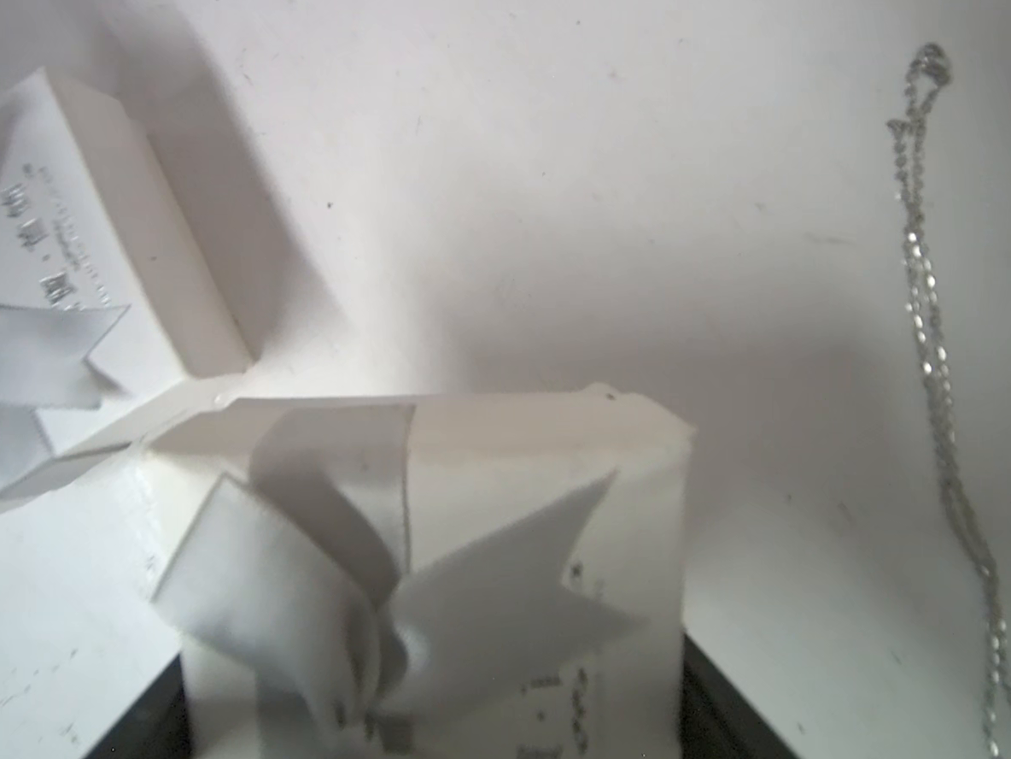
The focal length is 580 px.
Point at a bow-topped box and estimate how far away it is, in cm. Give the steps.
Pixel: (421, 585)
Edges: (164, 615), (680, 615)
Size in the image = 680 − 164 = 516 px
Actual size ≈ 6.8 cm
Depth = focal length × actual size ÷ size in the image = 580 × 6.8 ÷ 516 = 7.6 cm
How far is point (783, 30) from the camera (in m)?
0.140
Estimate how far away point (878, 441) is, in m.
0.138
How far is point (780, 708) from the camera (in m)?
0.141
